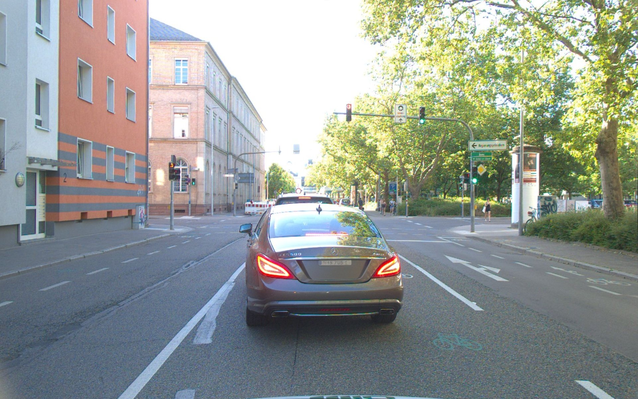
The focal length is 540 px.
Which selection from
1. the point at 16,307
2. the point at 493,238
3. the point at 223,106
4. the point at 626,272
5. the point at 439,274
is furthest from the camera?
the point at 223,106

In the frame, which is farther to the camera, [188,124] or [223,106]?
[223,106]

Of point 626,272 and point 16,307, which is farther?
point 626,272

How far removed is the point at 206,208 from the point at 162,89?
9982mm

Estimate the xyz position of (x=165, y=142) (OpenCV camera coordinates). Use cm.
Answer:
(-1298, -424, 4404)

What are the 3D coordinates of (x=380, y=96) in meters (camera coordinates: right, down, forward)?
(5.25, -8.91, 50.20)

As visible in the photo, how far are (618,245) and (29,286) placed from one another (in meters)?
15.3

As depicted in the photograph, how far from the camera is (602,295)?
9125mm

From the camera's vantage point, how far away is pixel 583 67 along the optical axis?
1646 centimetres

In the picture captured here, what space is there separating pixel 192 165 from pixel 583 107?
33277mm

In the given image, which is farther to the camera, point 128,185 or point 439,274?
point 128,185

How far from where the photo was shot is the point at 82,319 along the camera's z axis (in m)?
7.05

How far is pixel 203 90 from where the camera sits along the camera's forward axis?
44083mm

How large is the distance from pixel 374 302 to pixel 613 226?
13.6 metres

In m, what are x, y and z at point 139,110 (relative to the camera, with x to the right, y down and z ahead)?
(-8.95, -3.96, 25.97)

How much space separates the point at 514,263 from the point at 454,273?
3.12 metres

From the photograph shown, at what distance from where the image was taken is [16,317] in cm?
718

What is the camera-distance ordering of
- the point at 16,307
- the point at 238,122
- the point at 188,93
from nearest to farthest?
1. the point at 16,307
2. the point at 188,93
3. the point at 238,122

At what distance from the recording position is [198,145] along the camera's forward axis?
4408cm

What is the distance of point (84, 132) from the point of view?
777 inches

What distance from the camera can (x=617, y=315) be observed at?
743cm

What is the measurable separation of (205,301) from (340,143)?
65.6 m

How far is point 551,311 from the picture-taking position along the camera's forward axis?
7.66 metres
